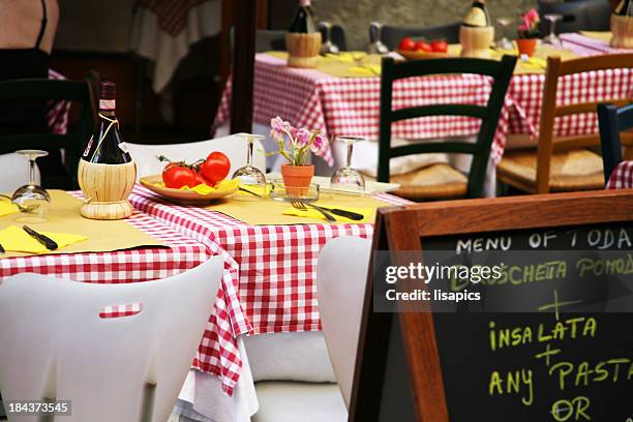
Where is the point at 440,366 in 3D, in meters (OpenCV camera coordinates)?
(0.15, 0.19, 2.11)

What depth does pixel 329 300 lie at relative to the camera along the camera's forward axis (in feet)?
9.80

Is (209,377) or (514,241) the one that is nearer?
(514,241)

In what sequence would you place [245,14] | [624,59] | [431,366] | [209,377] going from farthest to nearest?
[245,14], [624,59], [209,377], [431,366]

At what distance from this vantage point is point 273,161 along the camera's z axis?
23.6 feet

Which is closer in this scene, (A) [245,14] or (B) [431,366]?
(B) [431,366]

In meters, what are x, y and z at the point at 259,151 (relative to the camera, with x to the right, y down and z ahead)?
(-0.16, -0.17, 4.83)

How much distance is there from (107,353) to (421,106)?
145 inches

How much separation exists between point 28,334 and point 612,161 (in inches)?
87.0

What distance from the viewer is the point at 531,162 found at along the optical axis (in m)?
7.07

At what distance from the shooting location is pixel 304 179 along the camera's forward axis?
4.12 metres

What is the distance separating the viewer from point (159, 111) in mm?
11858

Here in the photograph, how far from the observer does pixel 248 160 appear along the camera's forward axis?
423 cm

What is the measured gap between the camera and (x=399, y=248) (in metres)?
2.05

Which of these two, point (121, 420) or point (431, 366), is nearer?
point (431, 366)

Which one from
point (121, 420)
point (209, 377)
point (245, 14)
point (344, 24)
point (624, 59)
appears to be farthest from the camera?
point (344, 24)

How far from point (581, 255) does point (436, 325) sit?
279mm

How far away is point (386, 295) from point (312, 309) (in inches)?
63.5

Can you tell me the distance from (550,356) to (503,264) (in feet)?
0.49

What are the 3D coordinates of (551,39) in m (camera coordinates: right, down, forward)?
(1.18, -0.86, 8.56)

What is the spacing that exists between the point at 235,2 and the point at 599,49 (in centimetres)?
195

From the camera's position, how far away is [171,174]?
398 centimetres

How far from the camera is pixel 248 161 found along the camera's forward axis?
13.9 feet
